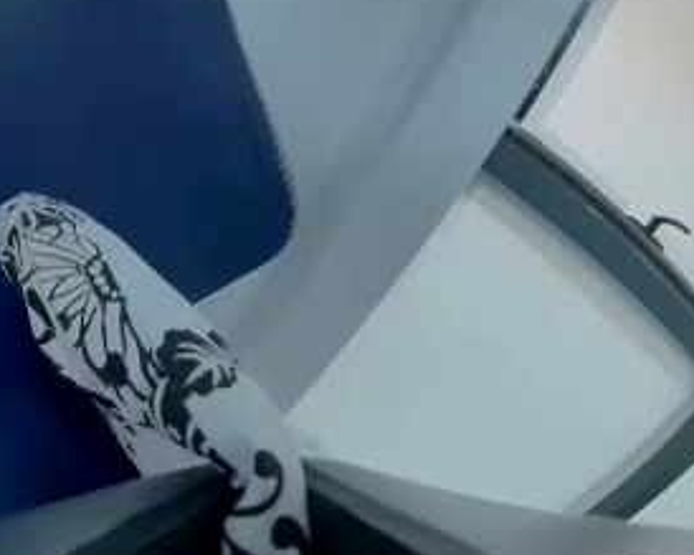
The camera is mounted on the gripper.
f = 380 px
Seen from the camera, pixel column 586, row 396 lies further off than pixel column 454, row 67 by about 42 centimeters.
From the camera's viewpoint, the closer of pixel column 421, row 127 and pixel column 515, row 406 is pixel column 421, row 127.
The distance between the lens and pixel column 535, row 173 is 68 centimeters.
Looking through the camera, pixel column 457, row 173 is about 44 centimeters away.
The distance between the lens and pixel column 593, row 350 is 80 centimeters.
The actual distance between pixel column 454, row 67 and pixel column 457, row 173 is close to 12 centimeters.
